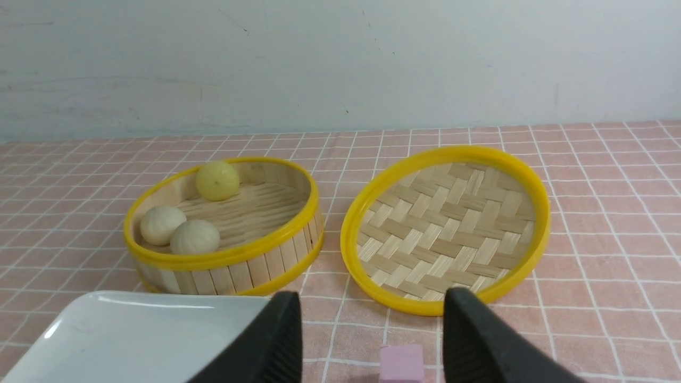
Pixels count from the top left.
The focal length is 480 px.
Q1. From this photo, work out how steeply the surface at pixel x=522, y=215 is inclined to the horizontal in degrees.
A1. 34

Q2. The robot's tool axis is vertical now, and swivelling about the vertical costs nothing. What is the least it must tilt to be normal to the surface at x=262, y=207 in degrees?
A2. 1

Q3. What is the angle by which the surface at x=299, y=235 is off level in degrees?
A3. 90

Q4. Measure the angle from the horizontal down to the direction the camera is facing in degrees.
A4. 30

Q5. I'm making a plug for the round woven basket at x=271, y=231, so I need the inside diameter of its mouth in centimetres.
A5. 21.1

